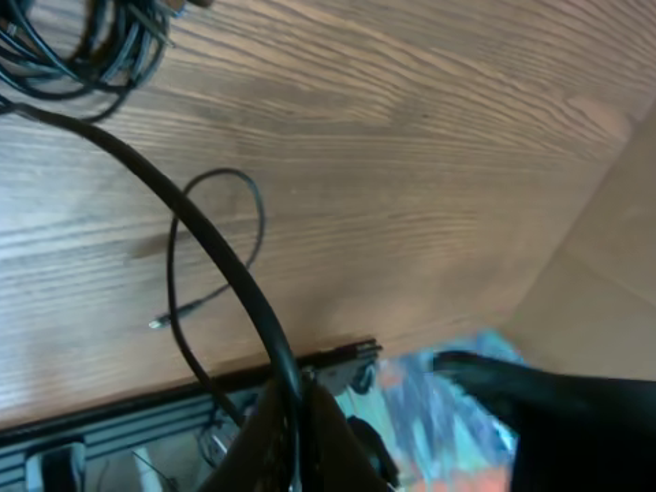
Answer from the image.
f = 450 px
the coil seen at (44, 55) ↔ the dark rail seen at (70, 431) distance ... 0.316 m
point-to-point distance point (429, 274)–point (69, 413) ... 0.448 m
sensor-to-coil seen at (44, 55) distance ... 0.210 m
